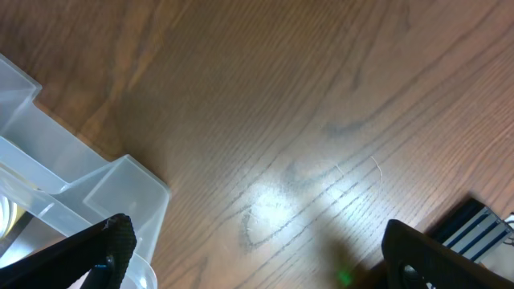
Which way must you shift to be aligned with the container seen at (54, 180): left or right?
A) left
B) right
A
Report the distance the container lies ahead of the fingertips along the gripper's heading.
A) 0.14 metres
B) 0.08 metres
B
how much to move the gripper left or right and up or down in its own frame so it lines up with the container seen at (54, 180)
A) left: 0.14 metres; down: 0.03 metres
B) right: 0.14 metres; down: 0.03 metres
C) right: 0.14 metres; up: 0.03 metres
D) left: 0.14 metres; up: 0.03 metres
A
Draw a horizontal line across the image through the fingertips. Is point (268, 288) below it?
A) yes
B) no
A
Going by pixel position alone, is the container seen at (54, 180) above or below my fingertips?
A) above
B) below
A
